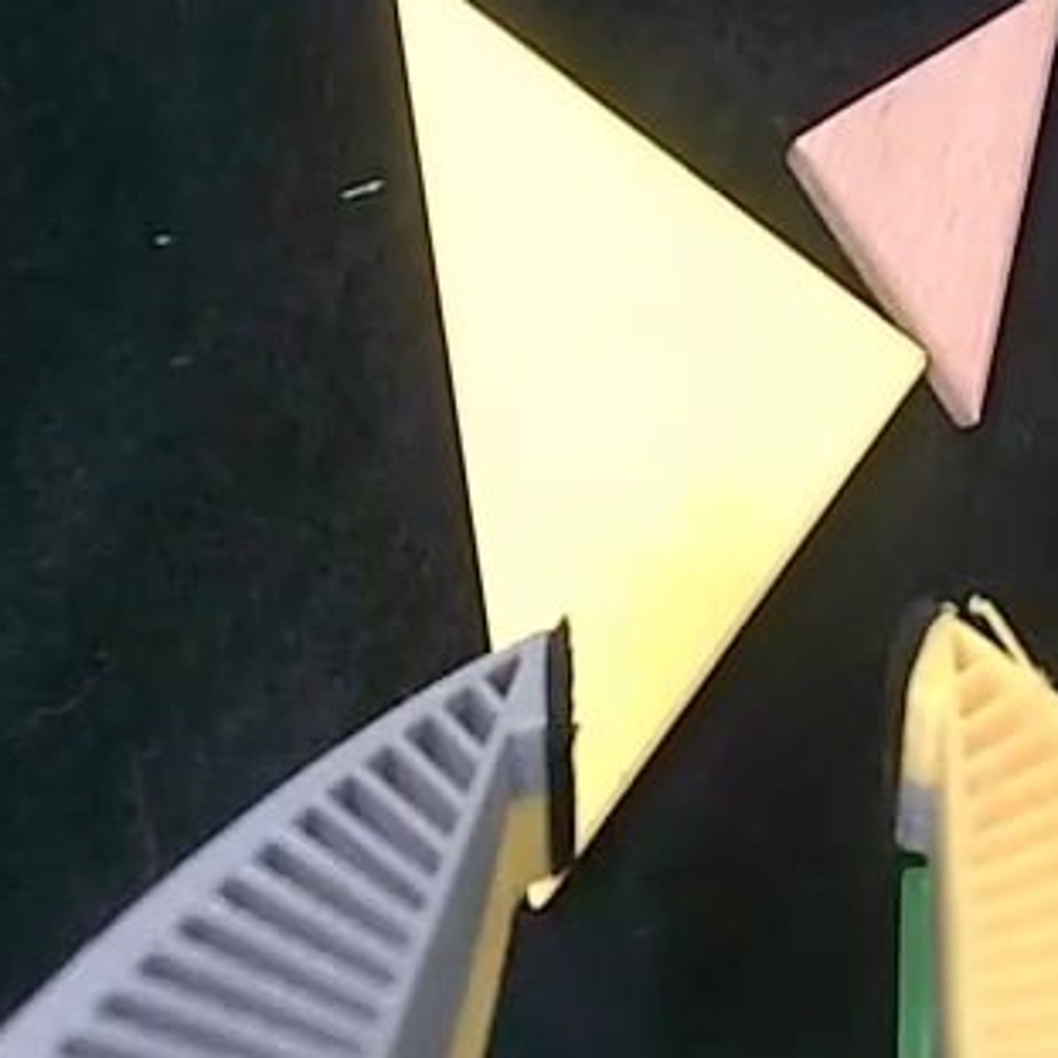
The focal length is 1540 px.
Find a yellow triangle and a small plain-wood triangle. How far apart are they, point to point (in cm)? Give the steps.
Yellow triangle: at (624, 399), depth: about 15.6 cm
Small plain-wood triangle: at (944, 195), depth: about 16.5 cm
Difference across the image: about 4.0 cm
Depth difference = 16.5 - 15.6 = 0.9 cm
Straight-line distance = sqrt(difference across the image^2 + depth difference^2) = sqrt(4.0^2 + 0.9^2) = 4.1 cm
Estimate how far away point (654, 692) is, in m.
0.154
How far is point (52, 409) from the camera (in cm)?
15.4
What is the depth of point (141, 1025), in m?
0.089
